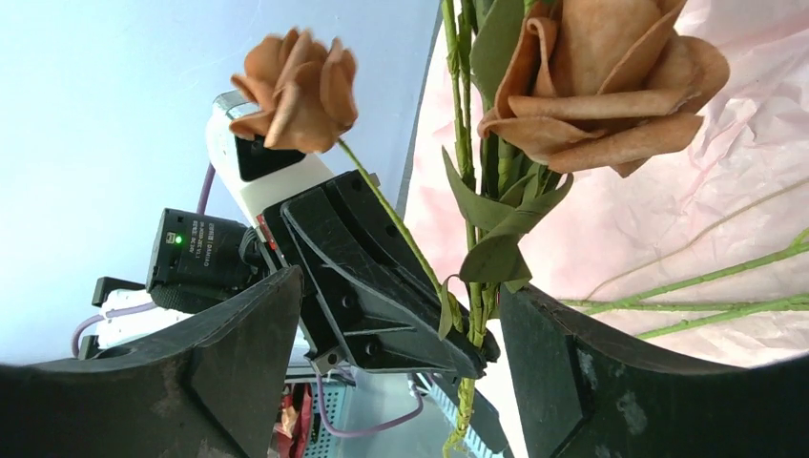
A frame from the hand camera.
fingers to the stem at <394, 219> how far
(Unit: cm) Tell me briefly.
The gap between the jaw tips and the stem at <394, 219> is about 7.5 centimetres.
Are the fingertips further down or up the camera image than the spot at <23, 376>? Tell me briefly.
The fingertips are further up in the camera image.
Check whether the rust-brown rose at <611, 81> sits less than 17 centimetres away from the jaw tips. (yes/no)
yes
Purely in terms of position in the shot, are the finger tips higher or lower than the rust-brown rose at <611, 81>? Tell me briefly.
In the shot, the finger tips appear lower than the rust-brown rose at <611, 81>.
